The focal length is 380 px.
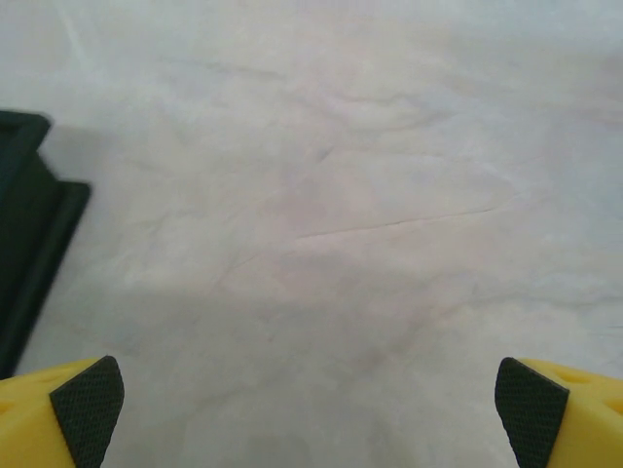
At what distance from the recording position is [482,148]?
0.212 metres

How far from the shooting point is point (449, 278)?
6.57 inches

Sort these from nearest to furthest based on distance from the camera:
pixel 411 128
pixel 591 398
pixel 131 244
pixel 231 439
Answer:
pixel 591 398
pixel 231 439
pixel 131 244
pixel 411 128

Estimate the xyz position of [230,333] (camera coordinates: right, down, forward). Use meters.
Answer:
(-0.029, 0.037, 0.145)

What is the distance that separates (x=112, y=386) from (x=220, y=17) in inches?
9.66

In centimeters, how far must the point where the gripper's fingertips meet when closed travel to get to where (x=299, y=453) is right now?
5.0

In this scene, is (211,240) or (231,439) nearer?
(231,439)

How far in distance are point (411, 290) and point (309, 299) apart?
4.4 centimetres

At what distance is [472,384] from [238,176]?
134 mm

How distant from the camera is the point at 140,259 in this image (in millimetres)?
157

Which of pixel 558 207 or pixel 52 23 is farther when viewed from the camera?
pixel 52 23

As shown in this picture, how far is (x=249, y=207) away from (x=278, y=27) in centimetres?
14.8

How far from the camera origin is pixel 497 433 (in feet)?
0.445

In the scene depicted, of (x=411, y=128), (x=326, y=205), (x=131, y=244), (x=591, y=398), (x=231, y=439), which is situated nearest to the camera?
(x=591, y=398)

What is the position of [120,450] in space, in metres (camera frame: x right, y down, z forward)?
(-0.060, 0.069, 0.122)

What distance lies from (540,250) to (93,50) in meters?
0.268

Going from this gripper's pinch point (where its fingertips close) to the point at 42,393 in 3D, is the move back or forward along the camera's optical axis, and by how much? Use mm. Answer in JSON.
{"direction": "back", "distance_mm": 20}

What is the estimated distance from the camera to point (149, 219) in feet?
0.550

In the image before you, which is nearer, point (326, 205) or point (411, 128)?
point (326, 205)

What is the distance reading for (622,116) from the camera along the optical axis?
24.0 cm

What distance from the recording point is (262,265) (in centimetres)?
16.1

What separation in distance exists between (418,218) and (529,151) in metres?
0.089

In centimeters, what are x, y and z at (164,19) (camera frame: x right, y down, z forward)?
(-9.2, -14.0, 24.7)

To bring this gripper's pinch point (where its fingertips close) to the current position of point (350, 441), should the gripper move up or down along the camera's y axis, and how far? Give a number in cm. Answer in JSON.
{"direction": "down", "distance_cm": 3.5}

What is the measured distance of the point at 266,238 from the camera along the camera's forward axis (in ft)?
0.553

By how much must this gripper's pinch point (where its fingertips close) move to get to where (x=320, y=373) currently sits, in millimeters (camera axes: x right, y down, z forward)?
(5, 16, 48)

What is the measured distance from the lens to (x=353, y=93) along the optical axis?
0.742 ft
